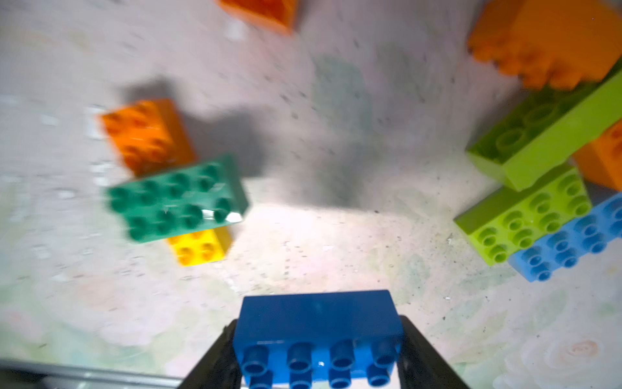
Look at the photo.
Euclidean distance to the dark blue lego brick at [316, 313] from fingertips: 1.3 centimetres
